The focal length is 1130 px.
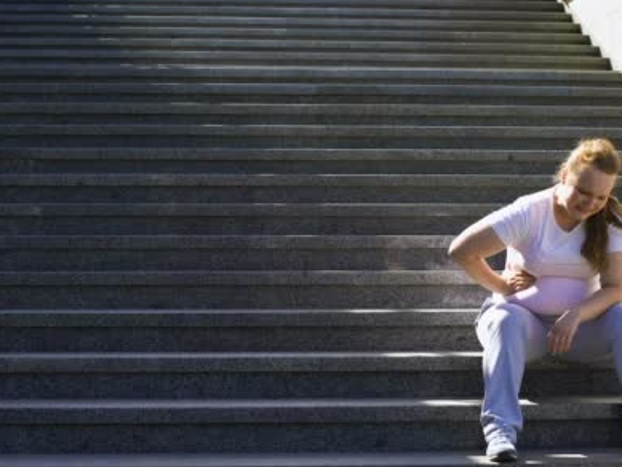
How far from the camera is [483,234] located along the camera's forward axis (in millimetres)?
3580

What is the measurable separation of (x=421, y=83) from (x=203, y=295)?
2.73 meters

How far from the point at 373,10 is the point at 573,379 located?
5579 millimetres

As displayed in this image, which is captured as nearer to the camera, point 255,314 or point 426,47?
point 255,314

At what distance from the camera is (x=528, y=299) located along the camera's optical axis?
360cm

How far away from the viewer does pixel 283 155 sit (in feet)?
17.4

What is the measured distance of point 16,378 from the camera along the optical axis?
3.69 metres

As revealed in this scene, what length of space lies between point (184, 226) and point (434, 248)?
1.08 m

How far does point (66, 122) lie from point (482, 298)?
8.37 ft

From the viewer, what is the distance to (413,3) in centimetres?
907

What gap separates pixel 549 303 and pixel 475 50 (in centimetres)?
477

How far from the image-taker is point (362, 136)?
5.58 meters

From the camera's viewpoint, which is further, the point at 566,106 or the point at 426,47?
the point at 426,47

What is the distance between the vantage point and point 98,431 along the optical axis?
11.3 feet

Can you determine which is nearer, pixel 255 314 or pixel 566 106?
pixel 255 314

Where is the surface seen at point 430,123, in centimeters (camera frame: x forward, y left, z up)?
(588, -63, 57)

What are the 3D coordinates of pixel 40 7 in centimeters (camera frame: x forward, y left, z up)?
(871, 208, 174)

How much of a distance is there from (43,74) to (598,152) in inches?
149

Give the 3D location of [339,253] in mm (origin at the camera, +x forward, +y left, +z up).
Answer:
(4534, -116, -80)

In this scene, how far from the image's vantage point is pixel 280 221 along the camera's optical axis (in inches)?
189

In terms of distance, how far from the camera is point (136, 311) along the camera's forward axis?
4119mm

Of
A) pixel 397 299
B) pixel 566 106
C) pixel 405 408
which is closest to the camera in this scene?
pixel 405 408

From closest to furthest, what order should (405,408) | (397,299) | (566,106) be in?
(405,408) → (397,299) → (566,106)
